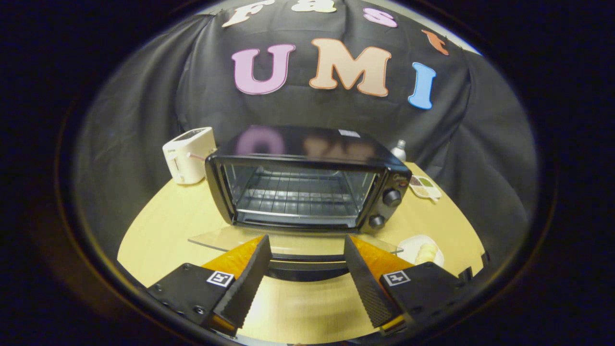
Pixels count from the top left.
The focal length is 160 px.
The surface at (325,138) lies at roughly 30 cm from the camera.
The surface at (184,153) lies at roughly 34 cm from the camera.
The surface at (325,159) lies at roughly 22 cm from the camera.
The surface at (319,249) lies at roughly 29 cm from the camera.
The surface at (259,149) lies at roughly 23 cm from the camera.
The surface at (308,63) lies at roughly 47 cm from the camera.
